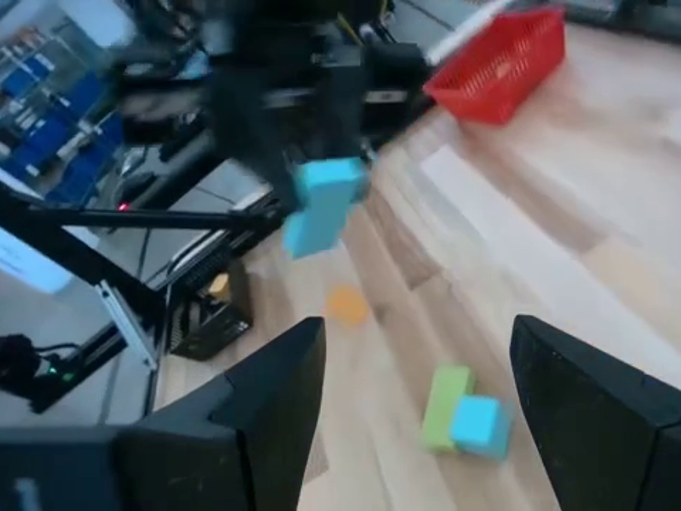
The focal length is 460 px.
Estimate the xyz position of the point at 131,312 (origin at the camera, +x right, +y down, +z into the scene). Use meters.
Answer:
(-0.305, 0.084, 0.701)

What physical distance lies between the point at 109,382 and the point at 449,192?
2.79 m

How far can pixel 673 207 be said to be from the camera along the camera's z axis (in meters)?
0.33

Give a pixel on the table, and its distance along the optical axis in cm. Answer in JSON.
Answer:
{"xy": [393, 270], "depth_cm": 49.0}

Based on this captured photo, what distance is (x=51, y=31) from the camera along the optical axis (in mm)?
4226

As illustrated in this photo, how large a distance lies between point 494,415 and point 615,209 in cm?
20.5

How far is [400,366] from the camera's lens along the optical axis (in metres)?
0.40

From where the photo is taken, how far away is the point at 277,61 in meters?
0.27

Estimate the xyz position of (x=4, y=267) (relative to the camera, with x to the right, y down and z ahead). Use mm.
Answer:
(-2557, 94, 3724)

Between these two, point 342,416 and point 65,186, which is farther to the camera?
point 65,186

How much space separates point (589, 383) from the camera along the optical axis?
0.232 feet

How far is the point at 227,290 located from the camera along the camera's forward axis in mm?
633

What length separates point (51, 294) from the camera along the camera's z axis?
3.95 metres

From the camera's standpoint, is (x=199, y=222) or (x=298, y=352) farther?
(x=199, y=222)

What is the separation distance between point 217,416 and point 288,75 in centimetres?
24.4

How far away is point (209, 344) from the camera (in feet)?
1.90

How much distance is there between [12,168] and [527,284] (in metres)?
4.58

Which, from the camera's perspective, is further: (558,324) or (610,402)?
(558,324)
